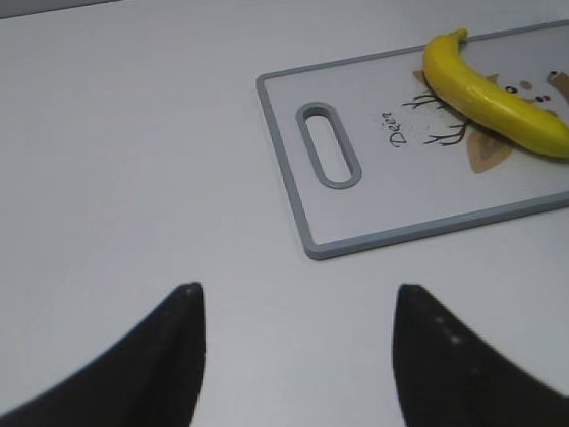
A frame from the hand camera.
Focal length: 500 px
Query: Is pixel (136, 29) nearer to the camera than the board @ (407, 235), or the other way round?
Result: the board @ (407, 235)
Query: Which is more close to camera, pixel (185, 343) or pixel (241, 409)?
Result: pixel (185, 343)
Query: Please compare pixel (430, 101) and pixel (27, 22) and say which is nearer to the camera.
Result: pixel (430, 101)
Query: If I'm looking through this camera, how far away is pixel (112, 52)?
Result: 56 cm
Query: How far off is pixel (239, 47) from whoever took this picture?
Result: 55 cm
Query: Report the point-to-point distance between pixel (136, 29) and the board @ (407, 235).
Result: 40 cm
